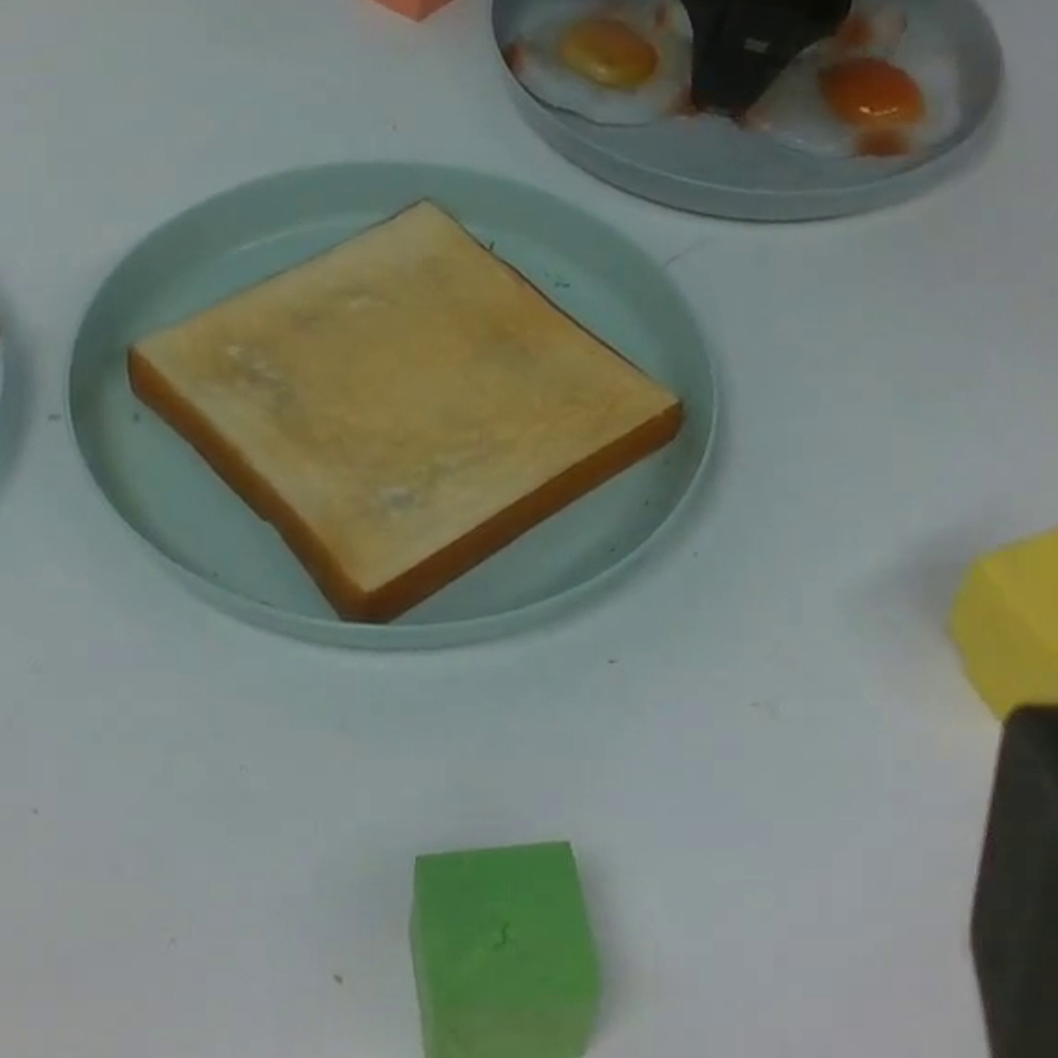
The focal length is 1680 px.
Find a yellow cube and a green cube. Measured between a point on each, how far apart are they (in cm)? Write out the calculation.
Yellow cube: at (1053, 617), depth ~ 41.4 cm
Green cube: at (507, 971), depth ~ 33.9 cm
Difference across the image ~ 15.0 cm
Depth difference = 41.4 - 33.9 = 7.5 cm
Distance = sqrt(difference across the image**2 + depth difference**2) = sqrt(15.0**2 + 7.5**2) = 16.8 cm
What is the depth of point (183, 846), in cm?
39.1
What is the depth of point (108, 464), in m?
0.47
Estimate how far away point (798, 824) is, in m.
0.41
